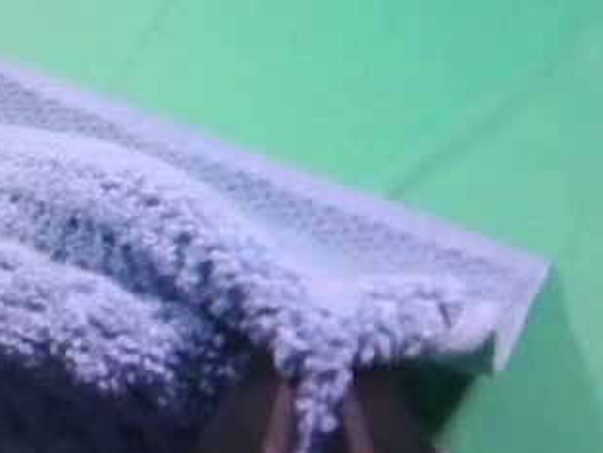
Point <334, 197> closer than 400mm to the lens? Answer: no
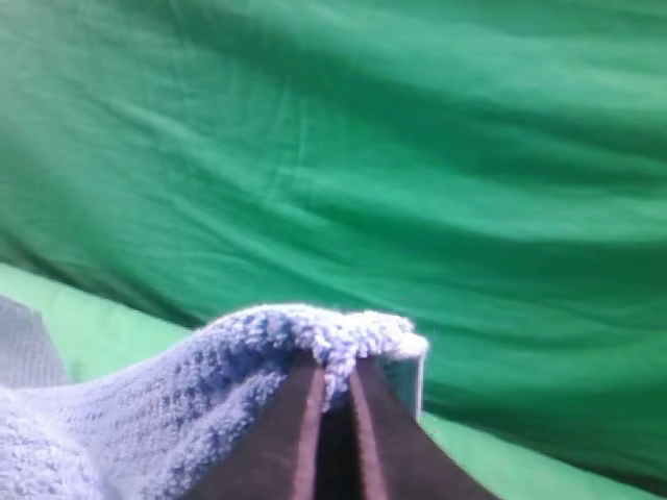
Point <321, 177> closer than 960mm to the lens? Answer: yes
